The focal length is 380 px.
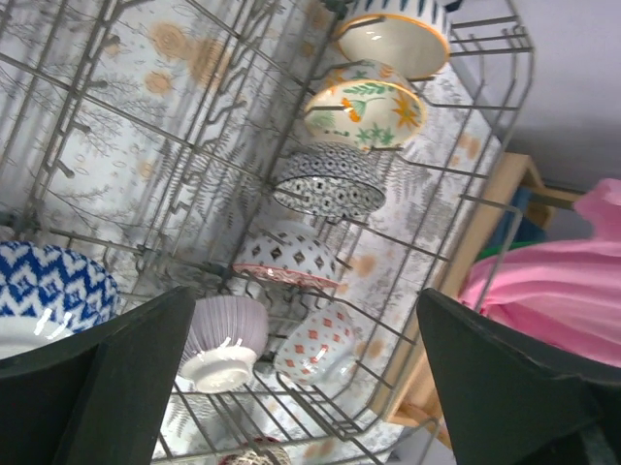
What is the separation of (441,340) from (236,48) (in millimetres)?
361

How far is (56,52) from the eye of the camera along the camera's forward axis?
11.72 inches

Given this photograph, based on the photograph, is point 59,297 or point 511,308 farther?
point 511,308

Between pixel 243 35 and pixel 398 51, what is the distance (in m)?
0.157

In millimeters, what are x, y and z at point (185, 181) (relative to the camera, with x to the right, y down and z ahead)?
(-132, -59, 390)

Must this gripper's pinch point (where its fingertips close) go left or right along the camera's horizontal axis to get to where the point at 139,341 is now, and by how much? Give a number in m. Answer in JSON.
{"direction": "left", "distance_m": 0.044}

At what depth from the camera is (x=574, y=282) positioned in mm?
616

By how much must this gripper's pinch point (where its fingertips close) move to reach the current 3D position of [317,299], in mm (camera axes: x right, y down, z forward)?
(11, 72, 405)

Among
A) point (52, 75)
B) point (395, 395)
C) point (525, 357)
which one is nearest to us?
point (525, 357)

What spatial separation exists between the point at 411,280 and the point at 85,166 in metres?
0.547

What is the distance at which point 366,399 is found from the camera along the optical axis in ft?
2.373

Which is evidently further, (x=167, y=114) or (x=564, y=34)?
(x=564, y=34)

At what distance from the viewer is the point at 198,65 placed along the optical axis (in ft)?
1.193

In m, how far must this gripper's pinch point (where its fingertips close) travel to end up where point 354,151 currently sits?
0.236

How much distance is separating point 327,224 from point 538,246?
14.51 inches

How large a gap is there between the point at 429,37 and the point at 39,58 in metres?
0.331

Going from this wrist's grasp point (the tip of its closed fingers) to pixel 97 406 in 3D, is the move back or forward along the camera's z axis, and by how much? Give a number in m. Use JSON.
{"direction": "back", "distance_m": 0.065}

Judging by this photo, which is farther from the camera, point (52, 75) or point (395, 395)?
point (395, 395)

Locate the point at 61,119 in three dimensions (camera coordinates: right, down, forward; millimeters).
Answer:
(-211, -99, 312)

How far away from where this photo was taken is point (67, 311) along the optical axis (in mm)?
247

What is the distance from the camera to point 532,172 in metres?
0.740

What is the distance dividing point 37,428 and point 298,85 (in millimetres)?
426

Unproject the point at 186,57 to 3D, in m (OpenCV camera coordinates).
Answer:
(-0.120, -0.172, 0.355)

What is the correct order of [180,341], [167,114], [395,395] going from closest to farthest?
[180,341], [167,114], [395,395]

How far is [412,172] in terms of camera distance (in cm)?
60.3

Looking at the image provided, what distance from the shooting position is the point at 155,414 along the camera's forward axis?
0.116 metres

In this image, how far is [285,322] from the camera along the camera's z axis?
0.534 meters
